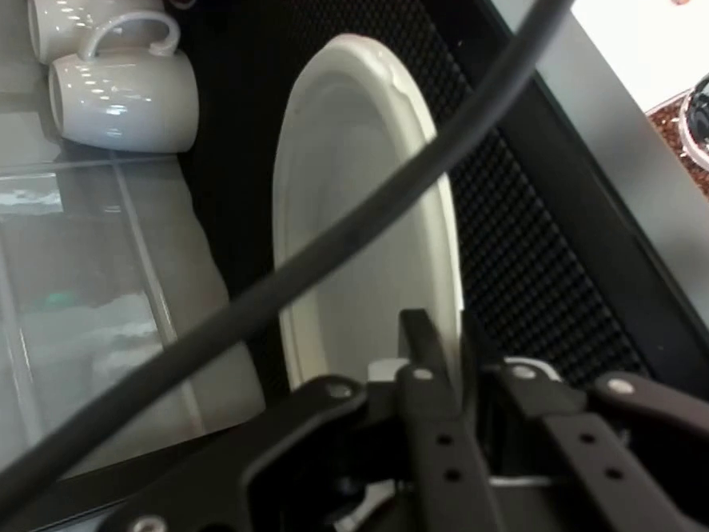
What is the direct line distance between the tiled wall @ <67, 250> and the white plate @ <342, 154> (centimetres)?
Answer:
31
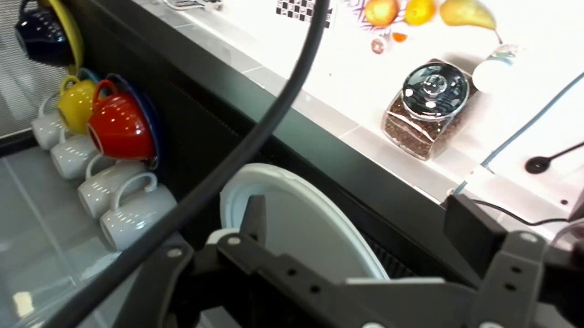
What is the direct line distance between the black shelf @ <187, 123> and the dark blue saucer @ <150, 123> (centimetres)?
Answer:
6
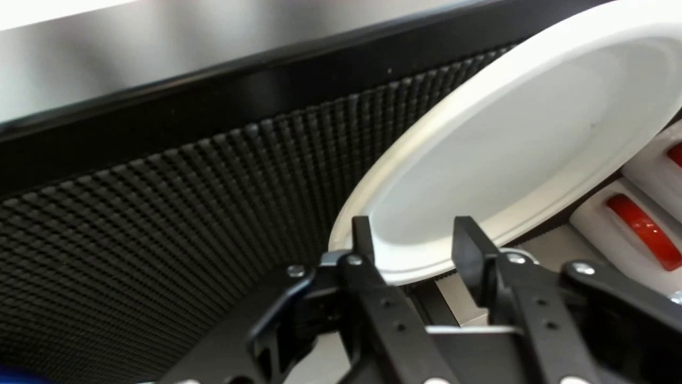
What is the direct line distance between the white oval-looking plate @ <511, 134> and point <14, 270> (centimetres)?
Answer:
21
